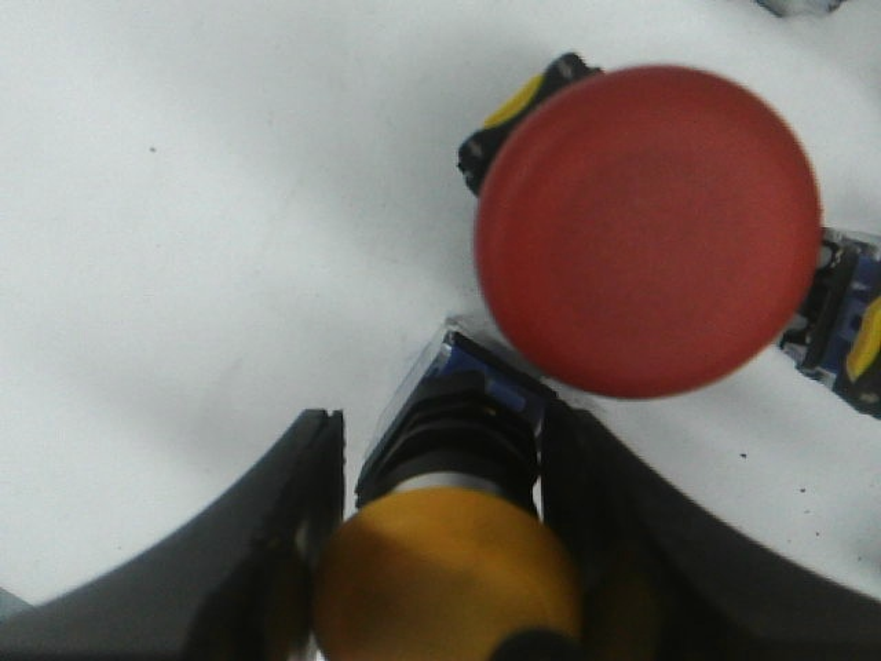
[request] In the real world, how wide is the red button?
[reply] 0.037 meters
